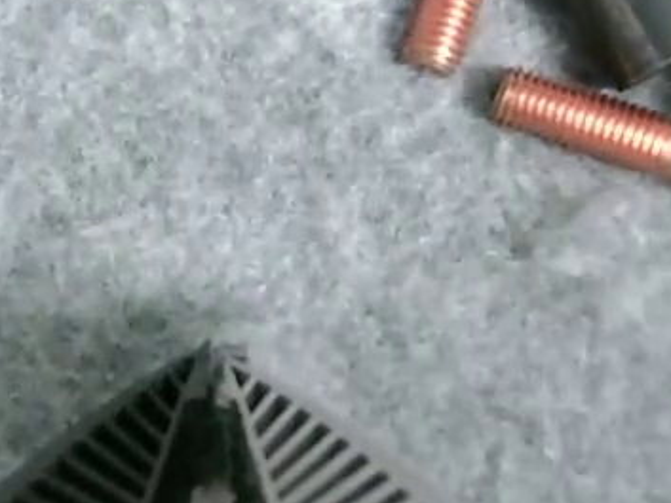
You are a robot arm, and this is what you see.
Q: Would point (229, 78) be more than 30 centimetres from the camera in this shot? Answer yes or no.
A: no
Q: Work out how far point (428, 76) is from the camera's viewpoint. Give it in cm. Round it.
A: about 13 centimetres
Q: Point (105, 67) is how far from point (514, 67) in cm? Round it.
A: about 6 centimetres
